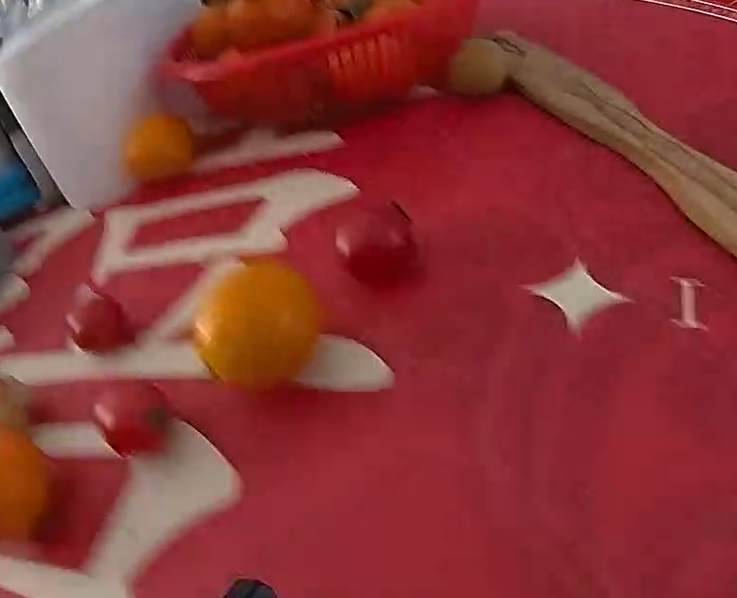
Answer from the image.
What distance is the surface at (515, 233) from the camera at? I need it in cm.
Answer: 18.2 centimetres
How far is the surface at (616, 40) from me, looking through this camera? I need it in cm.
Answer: 27.4 centimetres
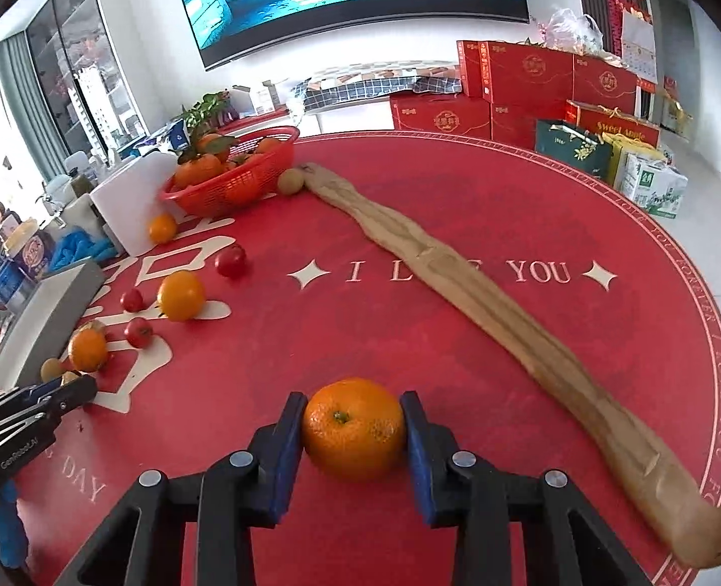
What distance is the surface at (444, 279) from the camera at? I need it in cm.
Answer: 16.1 centimetres
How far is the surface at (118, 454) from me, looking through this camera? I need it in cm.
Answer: 12.3 centimetres
